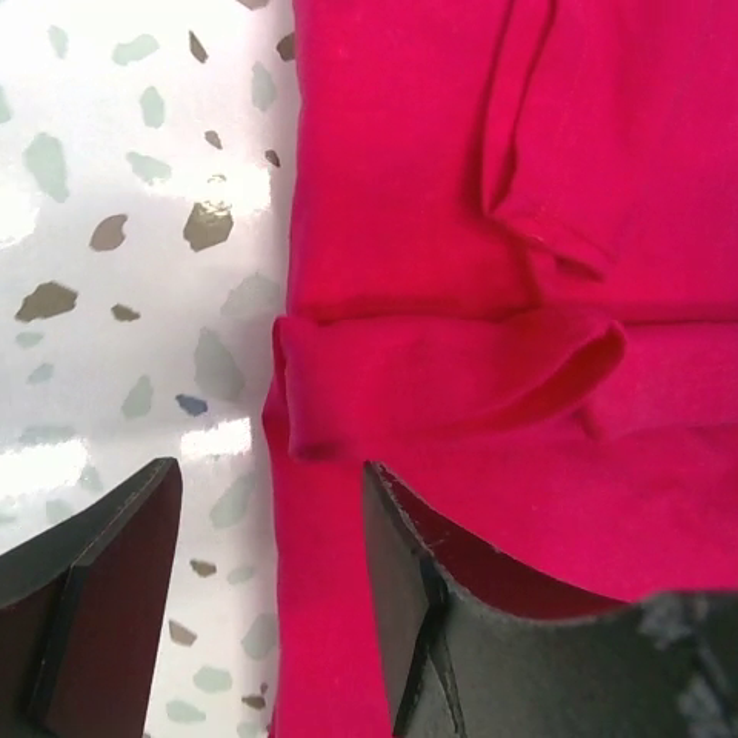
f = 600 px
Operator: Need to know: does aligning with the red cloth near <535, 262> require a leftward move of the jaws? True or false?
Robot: False
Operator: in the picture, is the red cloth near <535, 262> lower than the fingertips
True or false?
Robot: False.
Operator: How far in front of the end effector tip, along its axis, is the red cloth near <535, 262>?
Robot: 84 millimeters more.
